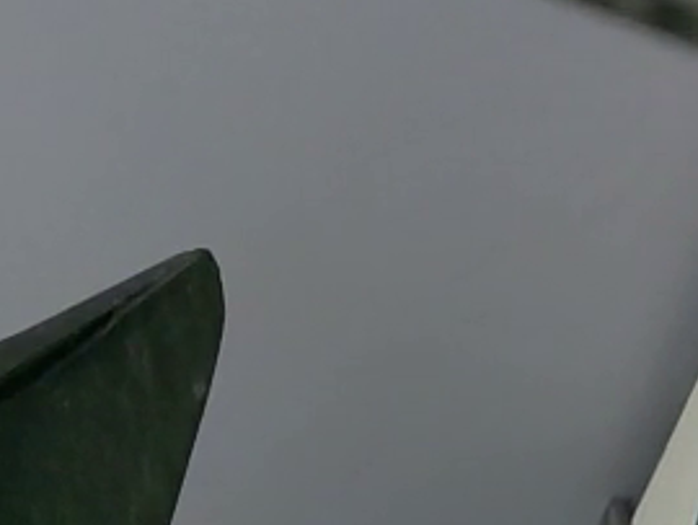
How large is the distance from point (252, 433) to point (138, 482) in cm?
64.4

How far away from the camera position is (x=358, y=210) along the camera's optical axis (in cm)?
68.1

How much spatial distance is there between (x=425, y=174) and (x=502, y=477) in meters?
0.239

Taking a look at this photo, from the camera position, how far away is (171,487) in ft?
0.459

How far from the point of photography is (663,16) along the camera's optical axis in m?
0.173

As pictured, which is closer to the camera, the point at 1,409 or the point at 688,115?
the point at 1,409

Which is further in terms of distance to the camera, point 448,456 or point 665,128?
point 448,456

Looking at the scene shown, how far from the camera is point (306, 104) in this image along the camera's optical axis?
2.152ft

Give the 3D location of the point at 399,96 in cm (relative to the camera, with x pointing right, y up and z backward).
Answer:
(3.3, 10.5, -64.4)

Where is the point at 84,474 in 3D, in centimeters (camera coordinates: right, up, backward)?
(-2.7, -2.1, -11.4)

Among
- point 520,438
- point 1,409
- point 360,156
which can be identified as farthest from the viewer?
point 520,438

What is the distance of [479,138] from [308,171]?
11.3 cm

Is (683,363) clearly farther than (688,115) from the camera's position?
Yes

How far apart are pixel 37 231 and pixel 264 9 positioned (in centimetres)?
22.0

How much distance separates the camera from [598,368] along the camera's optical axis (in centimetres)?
70.3

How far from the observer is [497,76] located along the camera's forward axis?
0.629 m

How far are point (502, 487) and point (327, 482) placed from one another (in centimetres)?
12.8

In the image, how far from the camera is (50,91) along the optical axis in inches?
26.74

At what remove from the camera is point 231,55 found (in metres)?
0.650

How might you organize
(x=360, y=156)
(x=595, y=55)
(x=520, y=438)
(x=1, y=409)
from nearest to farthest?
(x=1, y=409), (x=595, y=55), (x=360, y=156), (x=520, y=438)

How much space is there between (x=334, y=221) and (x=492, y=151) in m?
0.115

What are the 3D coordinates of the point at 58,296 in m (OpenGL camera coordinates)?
(-0.192, -0.020, -0.740)

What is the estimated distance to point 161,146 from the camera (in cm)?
68.2
